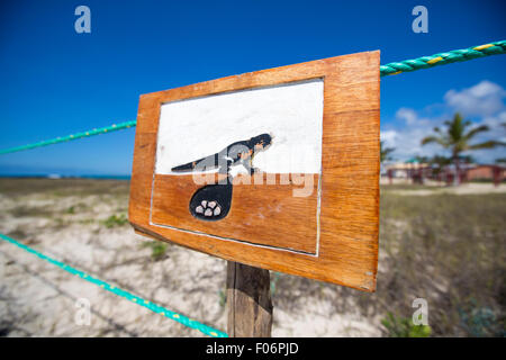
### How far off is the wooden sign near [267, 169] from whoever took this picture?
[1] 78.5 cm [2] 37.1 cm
[2] 37.1 cm

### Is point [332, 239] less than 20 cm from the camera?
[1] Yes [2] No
[2] No

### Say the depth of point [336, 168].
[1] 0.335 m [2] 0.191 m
[1] 0.335 m

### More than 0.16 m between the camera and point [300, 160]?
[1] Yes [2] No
[1] Yes

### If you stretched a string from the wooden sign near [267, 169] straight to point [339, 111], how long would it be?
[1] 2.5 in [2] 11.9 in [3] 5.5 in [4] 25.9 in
[3] 5.5 in

